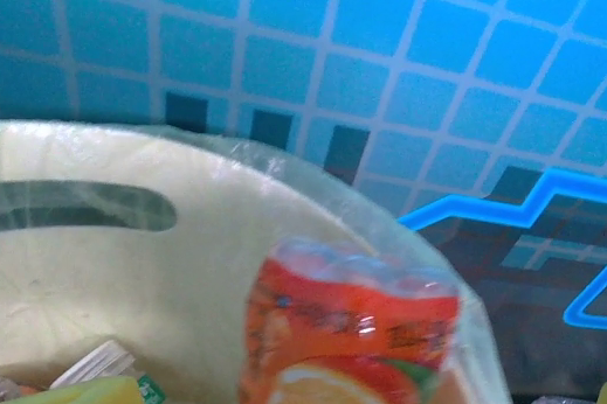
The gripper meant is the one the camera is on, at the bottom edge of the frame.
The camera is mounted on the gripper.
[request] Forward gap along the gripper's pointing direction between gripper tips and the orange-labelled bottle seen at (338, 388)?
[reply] The orange-labelled bottle seen at (338, 388): 1.5 cm.
